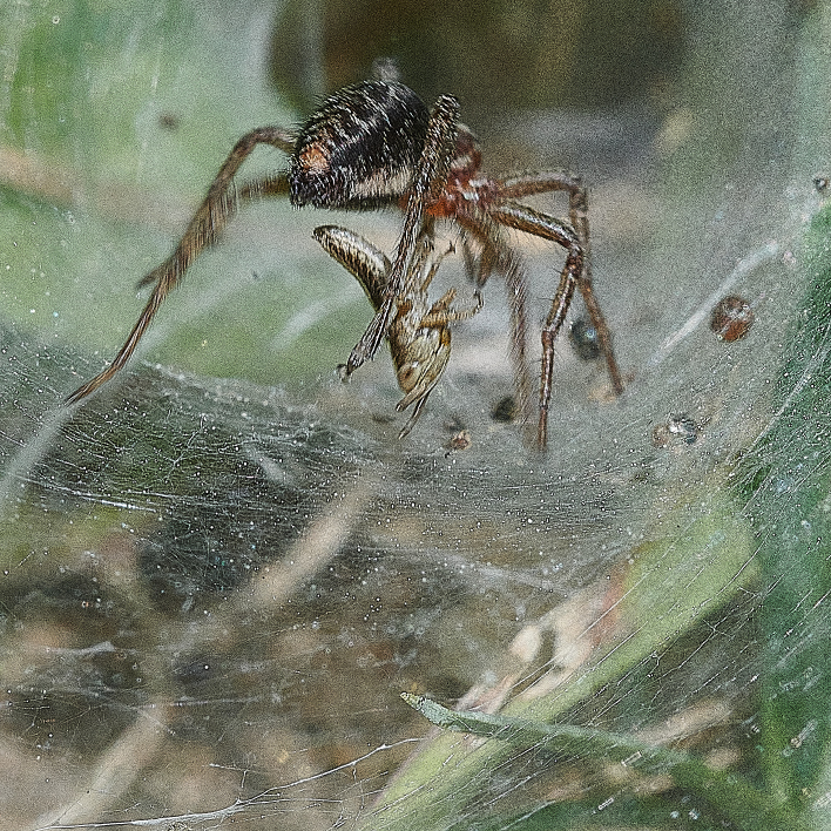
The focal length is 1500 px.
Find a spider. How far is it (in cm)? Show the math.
Pixel: (427, 193)
Opposite edges: (209, 188), (587, 265)
Size in pixels = sqrt((587 - 209)**2 + (265 - 188)**2) = 386 px
Real size ~ 2.4 cm
Distance from the camera = focal length * real size / size in pixels = 1500 * 2.4 / 386 = 9.3 cm
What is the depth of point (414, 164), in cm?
9.3
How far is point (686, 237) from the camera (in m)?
0.100
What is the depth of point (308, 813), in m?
0.082
